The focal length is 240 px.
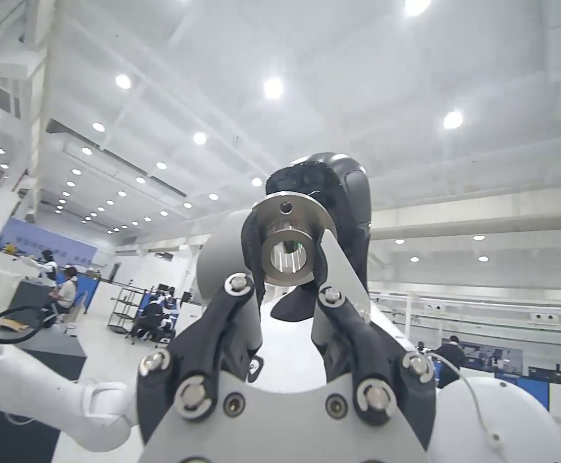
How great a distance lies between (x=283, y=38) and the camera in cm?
365.3

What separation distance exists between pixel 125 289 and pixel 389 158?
7.507m

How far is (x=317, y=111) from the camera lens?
4.526 m

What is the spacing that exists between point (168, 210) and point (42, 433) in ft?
26.135

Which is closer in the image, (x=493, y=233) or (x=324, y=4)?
(x=324, y=4)

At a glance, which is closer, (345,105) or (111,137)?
(345,105)

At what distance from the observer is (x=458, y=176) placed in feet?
16.229

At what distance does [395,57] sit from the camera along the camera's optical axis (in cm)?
349.2

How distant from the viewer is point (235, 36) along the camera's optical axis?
375.2 cm

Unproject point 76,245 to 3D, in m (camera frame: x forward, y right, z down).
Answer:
(6.616, -5.727, 0.392)

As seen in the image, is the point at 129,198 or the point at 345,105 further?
the point at 129,198

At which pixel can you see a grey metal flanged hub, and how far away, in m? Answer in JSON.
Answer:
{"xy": [299, 211], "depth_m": 0.130}

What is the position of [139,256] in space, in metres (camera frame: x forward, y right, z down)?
(7.613, -4.485, 0.801)

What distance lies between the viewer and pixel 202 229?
27.388 feet

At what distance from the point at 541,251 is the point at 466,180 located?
2792 millimetres

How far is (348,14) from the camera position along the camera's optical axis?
3.206m

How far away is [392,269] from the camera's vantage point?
7883mm

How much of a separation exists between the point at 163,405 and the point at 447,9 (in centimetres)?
457.7
